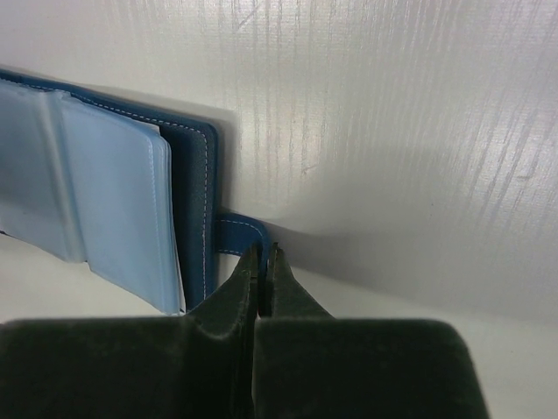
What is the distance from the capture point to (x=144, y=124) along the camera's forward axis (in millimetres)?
127

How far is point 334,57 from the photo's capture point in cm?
10.7

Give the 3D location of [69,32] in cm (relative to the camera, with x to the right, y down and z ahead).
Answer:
(-8.4, -7.1, 13.7)

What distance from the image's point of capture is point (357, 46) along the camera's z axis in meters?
0.10

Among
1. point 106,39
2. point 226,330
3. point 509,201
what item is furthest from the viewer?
point 106,39

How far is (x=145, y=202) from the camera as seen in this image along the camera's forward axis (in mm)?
136

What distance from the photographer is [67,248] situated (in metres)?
0.18

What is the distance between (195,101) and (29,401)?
11.7 centimetres

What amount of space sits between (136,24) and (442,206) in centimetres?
12.8

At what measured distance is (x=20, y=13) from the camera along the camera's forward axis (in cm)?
14.1

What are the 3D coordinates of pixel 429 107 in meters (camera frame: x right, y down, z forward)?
(0.046, -0.031, 0.104)

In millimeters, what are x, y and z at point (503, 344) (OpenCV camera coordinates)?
(88, 53, 133)

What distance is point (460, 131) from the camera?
0.341 ft

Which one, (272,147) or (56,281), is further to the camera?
(56,281)

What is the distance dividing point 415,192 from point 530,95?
4.2 centimetres

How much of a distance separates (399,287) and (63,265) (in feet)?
0.67

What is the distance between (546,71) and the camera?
0.298 ft

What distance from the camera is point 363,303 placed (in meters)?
0.15

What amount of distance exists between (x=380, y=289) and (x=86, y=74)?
0.498ft

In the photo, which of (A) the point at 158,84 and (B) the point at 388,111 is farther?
(A) the point at 158,84

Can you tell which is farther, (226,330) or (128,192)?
(128,192)

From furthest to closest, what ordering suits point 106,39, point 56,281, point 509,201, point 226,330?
point 56,281
point 106,39
point 509,201
point 226,330

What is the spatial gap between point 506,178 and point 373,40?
59mm
